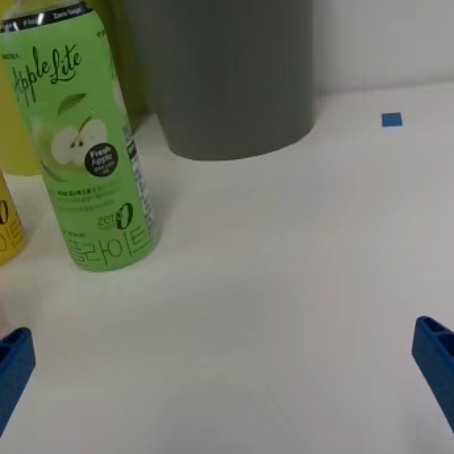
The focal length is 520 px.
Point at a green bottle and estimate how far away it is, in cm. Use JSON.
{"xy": [75, 121], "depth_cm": 30.1}
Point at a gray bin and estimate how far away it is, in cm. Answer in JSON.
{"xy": [219, 16], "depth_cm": 42.1}
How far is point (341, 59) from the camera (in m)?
0.595
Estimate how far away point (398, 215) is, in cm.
34.9
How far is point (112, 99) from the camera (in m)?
0.312
